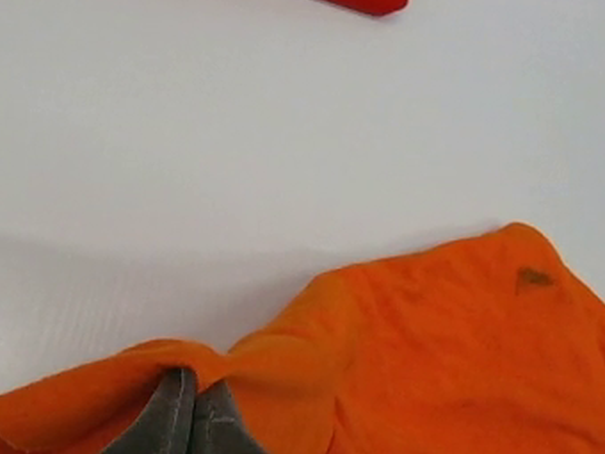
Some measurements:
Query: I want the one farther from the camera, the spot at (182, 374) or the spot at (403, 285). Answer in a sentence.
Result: Between the spot at (403, 285) and the spot at (182, 374), the one that lies farther from the camera is the spot at (403, 285).
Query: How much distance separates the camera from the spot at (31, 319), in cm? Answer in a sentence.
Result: The distance between the lens and the spot at (31, 319) is 27.8 centimeters.
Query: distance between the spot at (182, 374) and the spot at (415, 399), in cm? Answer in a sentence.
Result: Going straight from the spot at (182, 374) to the spot at (415, 399) covers 22.0 centimeters.
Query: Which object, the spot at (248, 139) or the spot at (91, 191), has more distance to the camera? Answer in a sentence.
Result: For the spot at (248, 139) versus the spot at (91, 191), the deeper object is the spot at (248, 139).
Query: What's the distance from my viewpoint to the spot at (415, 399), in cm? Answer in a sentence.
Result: The camera depth at the spot at (415, 399) is 33.6 centimeters.
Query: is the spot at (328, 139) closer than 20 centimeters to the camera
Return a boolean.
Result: False
